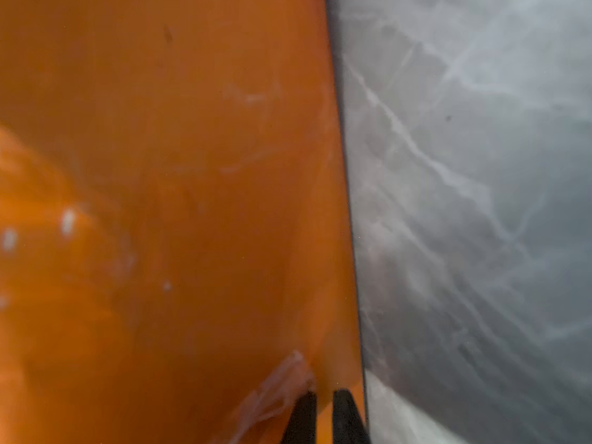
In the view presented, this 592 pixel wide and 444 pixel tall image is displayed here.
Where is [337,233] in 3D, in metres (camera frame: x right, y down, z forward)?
(0.011, 0.002, 0.088)

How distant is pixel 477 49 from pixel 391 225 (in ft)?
0.128

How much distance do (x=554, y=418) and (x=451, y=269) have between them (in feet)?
0.105

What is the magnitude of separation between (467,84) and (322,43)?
32mm

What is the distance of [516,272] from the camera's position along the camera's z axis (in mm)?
64

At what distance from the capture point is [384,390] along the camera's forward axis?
10.3 cm

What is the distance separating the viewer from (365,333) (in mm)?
102

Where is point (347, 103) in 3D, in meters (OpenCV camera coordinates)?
(0.012, -0.026, 0.083)

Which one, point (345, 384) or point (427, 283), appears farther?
point (345, 384)

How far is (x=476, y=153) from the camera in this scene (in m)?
0.063

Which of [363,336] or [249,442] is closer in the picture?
[249,442]

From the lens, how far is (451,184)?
69 mm

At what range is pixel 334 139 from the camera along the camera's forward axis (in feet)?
0.272

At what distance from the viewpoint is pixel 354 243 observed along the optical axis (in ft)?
0.312

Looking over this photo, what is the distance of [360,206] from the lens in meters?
0.090

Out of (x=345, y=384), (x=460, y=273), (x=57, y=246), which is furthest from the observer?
(x=345, y=384)

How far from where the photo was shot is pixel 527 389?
0.228 feet

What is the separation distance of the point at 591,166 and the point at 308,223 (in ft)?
0.171

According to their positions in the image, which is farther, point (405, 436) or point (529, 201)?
point (405, 436)

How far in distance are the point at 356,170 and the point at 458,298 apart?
3.6 centimetres

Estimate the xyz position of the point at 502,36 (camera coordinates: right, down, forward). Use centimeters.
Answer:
(3.4, -2.8, 5.5)

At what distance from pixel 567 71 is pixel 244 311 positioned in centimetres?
6.7

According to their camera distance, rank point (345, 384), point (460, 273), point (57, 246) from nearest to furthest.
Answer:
point (57, 246) → point (460, 273) → point (345, 384)
